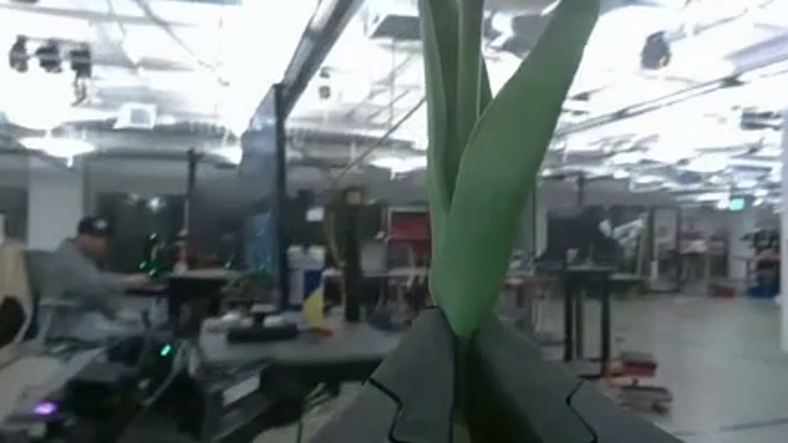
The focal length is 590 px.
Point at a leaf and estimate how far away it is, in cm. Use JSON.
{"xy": [512, 136], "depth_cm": 10.0}
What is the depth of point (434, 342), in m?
0.088
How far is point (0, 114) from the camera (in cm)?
490.9
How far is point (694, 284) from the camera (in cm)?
510.4
